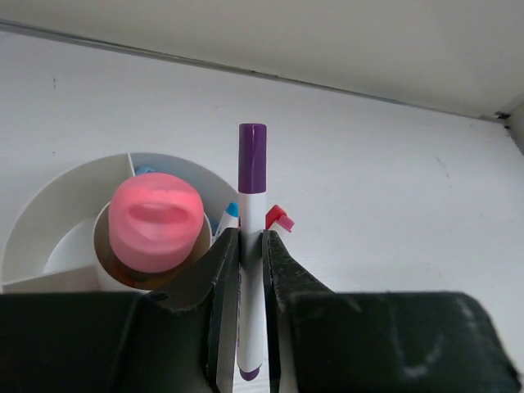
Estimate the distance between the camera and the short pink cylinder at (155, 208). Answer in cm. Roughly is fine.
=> 14 cm
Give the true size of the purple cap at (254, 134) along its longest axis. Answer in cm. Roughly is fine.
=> 3 cm
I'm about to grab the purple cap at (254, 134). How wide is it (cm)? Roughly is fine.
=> 1 cm
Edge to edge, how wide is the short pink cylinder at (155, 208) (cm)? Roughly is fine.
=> 4 cm
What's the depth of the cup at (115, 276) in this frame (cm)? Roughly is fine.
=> 16 cm
